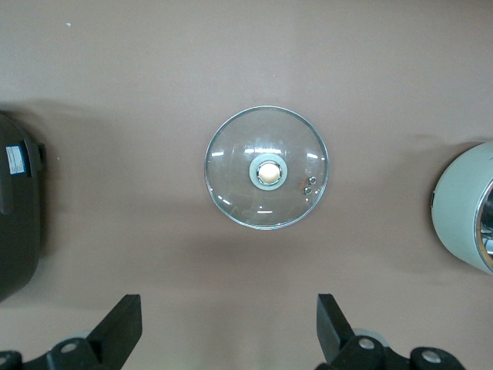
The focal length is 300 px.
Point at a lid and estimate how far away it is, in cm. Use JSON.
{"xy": [239, 186], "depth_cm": 58.4}
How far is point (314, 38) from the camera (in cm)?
53.7
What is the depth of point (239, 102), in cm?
55.6
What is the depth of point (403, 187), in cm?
58.7
